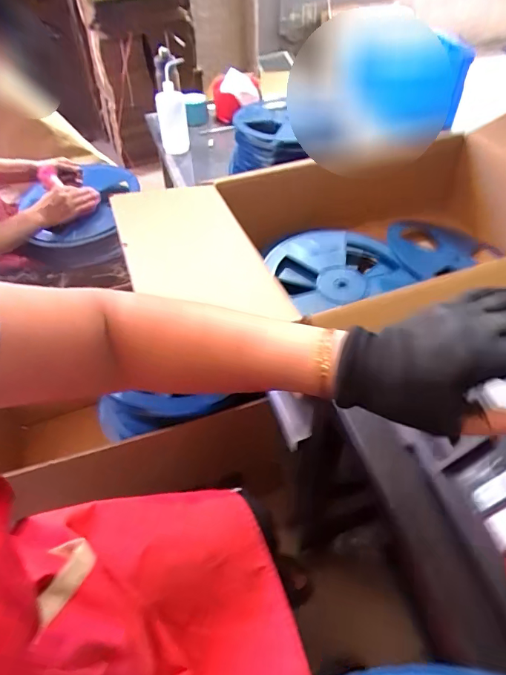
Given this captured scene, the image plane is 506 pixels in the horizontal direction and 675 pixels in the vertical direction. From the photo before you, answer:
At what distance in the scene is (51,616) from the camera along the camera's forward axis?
1.349 ft

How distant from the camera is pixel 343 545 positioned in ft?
3.24

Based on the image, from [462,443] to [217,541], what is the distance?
323 millimetres

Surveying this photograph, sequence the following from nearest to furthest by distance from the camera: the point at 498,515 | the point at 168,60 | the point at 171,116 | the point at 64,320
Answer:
the point at 64,320
the point at 498,515
the point at 168,60
the point at 171,116

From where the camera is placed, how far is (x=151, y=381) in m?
0.36

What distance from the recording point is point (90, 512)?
0.56 metres

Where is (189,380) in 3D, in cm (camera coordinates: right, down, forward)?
(-5.2, 3.5, 35.6)

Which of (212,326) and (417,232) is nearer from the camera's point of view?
(212,326)

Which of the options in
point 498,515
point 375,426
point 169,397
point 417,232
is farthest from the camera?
point 417,232

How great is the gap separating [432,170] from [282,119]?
1.477 feet

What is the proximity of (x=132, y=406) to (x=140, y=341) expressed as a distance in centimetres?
44.6

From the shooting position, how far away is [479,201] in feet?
3.37

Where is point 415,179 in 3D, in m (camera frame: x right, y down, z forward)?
(0.389, -0.378, 1.047)

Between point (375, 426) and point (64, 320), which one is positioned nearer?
point (64, 320)

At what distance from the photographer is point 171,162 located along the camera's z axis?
1398 mm

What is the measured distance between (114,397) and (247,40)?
2.46 m

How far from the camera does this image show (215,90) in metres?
1.55

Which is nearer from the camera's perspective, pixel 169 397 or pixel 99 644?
pixel 99 644

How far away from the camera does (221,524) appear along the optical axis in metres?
0.57

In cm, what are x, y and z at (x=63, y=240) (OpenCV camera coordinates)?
(-46.9, -24.0, 108.1)

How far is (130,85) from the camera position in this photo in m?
1.93

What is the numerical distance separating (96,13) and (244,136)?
104.6 cm

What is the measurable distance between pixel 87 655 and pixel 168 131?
5.145ft
